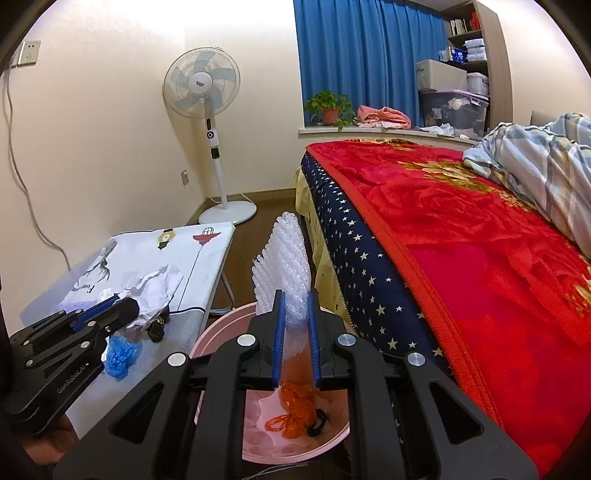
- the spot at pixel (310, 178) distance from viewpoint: 694 mm.
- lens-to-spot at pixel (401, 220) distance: 283 mm.
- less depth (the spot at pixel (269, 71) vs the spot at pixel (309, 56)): The spot at pixel (269, 71).
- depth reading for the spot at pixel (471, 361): 109 mm.
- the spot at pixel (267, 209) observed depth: 1542 mm.
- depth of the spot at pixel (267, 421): 376 mm.
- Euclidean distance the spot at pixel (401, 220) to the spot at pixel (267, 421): 474 mm.
